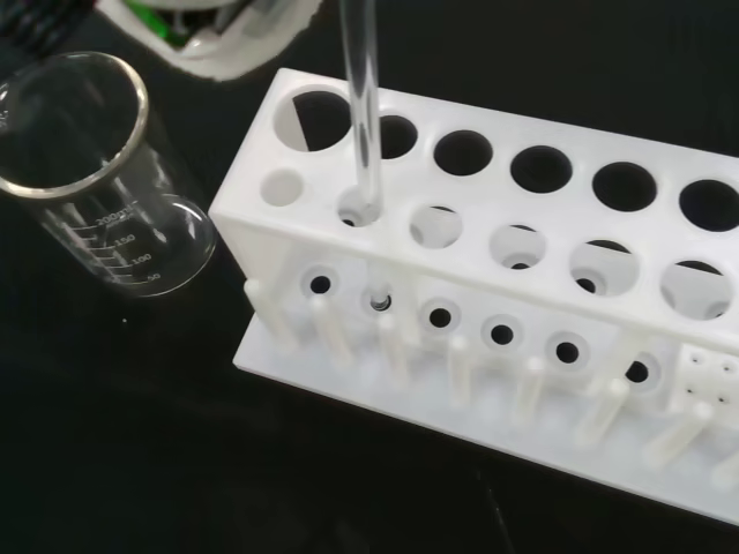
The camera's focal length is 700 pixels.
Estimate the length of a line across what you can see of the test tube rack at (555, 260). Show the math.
Real size ≈ 13.1 cm
Edges: (460, 436), (524, 117)
Apparent size = √((524 − 460)² + (436 − 117)²) = 325 px
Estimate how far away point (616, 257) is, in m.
0.316
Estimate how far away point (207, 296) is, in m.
0.339
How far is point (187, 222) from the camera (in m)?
0.321
